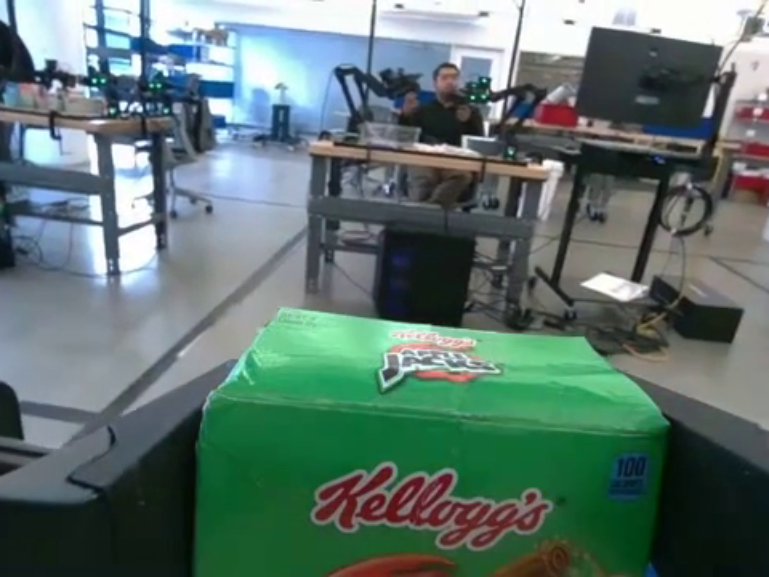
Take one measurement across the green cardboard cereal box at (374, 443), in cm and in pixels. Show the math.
Actual size ≈ 7.0 cm
Endpoints: (199, 443), (664, 443)
Size in pixels = 664 − 199 = 465 px
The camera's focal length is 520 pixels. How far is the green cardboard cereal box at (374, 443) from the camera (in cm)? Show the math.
Depth = focal length × actual size / size in pixels = 520 × 7.0 / 465 = 7.8 cm
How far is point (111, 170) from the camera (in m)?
2.904
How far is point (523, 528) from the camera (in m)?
0.077
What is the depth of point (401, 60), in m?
5.211
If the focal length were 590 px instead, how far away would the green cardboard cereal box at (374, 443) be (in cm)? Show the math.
Depth = focal length × actual size / size in pixels = 590 × 7.0 / 465 = 8.9 cm
